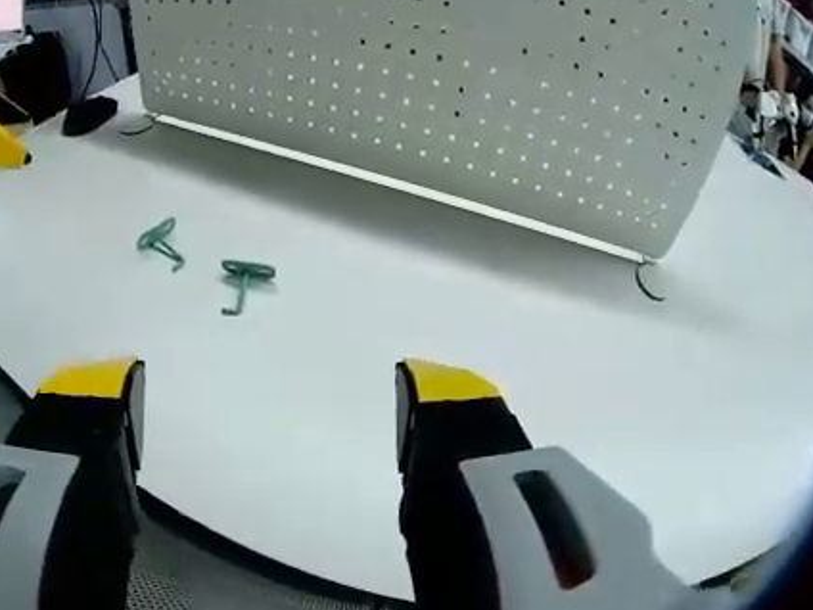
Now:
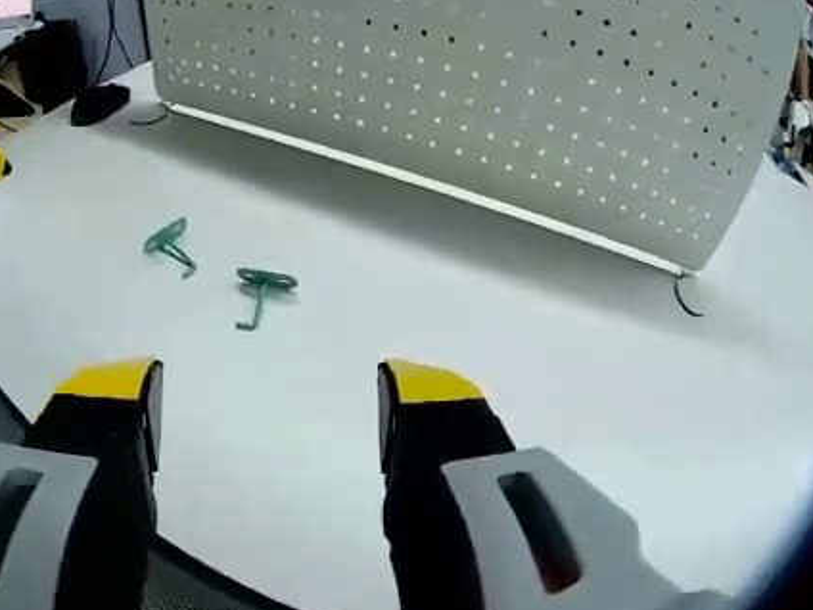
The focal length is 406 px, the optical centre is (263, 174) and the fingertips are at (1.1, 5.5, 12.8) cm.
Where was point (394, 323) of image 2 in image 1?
[361, 307]
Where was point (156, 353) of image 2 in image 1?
[139, 351]
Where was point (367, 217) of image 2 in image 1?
[342, 217]
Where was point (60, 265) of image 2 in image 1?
[58, 264]
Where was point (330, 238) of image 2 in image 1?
[311, 236]
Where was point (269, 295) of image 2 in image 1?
[251, 285]
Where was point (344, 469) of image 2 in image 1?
[334, 441]
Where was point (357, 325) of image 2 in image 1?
[332, 310]
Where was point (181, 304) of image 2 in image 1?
[171, 296]
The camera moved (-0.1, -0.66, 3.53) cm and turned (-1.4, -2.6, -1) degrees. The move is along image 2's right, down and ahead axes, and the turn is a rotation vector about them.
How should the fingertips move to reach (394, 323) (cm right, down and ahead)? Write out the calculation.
Same point in image 1: (361, 307)
Lens distortion: too large to triangulate
Estimated depth ≈ 26.1 cm
Right of the camera ≈ 9.1 cm
Down from the camera ≈ 10.5 cm
Offset = (right, down, depth) − fingertips = (9.1, 10.5, 26.1) − (1.1, 5.5, 12.8) = (8.0, 5.0, 13.3) cm
Between the fingers? no
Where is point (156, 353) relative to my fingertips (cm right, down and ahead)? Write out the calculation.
Same point in image 1: (139, 351)
Lens distortion: too large to triangulate
Estimated depth ≈ 24.8 cm
Right of the camera ≈ -7.3 cm
Down from the camera ≈ 12.1 cm
Offset = (right, down, depth) − fingertips = (-7.3, 12.1, 24.8) − (1.1, 5.5, 12.8) = (-8.4, 6.6, 12.0) cm
Between the fingers? no
